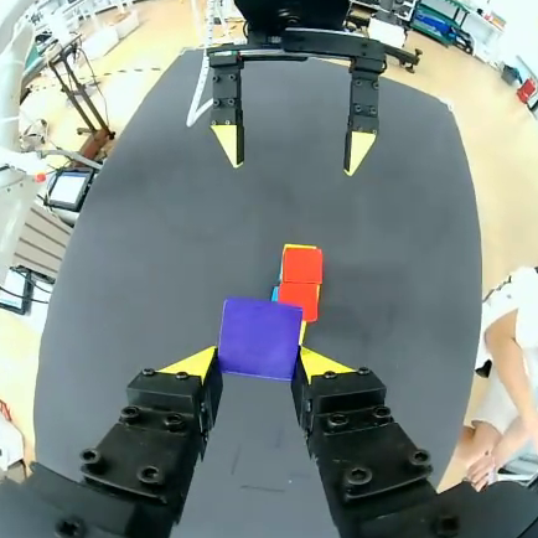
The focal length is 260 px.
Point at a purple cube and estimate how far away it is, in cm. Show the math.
Pixel: (259, 332)
Opposite edges: (221, 333), (297, 343)
Span in pixels = sqrt((297 - 221)^2 + (343 - 333)^2) = 77 px
Actual span: about 2.8 cm
Distance = focal length * actual span / span in pixels = 260 * 2.8 / 77 = 9.5 cm
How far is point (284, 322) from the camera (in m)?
0.093
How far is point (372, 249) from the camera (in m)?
0.341
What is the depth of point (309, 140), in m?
0.394
